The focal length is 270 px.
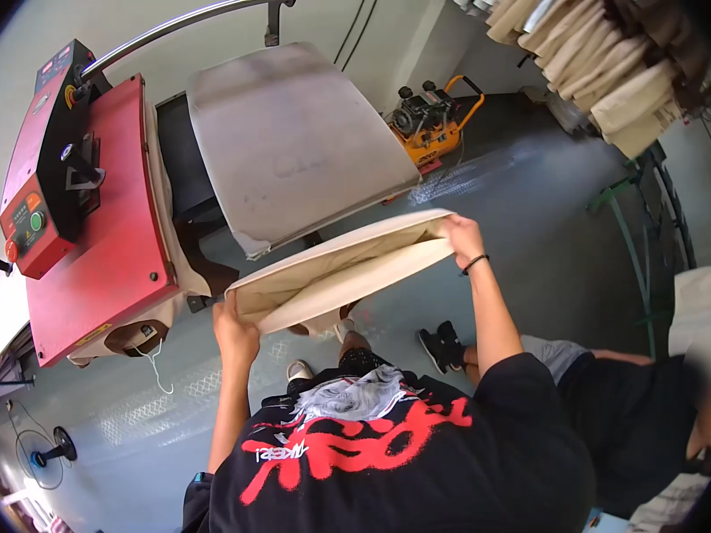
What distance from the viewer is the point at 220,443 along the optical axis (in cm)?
31.1

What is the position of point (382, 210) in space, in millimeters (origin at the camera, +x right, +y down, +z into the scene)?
(152, -320, 1530)

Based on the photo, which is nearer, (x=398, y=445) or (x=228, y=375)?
(x=398, y=445)

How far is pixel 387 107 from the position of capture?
65.80 inches

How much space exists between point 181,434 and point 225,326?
133.2 centimetres

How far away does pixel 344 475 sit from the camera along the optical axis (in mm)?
183

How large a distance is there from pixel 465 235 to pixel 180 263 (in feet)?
1.719

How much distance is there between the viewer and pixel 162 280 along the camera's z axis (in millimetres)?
328

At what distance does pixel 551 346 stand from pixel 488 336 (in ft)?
2.348

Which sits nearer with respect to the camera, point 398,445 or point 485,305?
point 398,445

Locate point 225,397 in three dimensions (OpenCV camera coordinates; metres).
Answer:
(-0.195, 0.198, 0.345)

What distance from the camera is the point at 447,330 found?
1440 millimetres

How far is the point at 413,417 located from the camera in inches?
9.80

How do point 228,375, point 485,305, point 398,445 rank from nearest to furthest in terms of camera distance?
point 398,445 → point 228,375 → point 485,305

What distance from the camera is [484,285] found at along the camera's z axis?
42.0 centimetres

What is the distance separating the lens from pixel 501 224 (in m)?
1.395

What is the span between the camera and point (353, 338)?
1102 millimetres

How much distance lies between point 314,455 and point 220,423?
210 mm

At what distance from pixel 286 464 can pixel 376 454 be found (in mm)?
87

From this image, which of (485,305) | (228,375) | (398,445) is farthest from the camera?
(485,305)

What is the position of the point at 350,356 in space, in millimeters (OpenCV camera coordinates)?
(-15, 254, 743)

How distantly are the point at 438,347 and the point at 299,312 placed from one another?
1.122 m
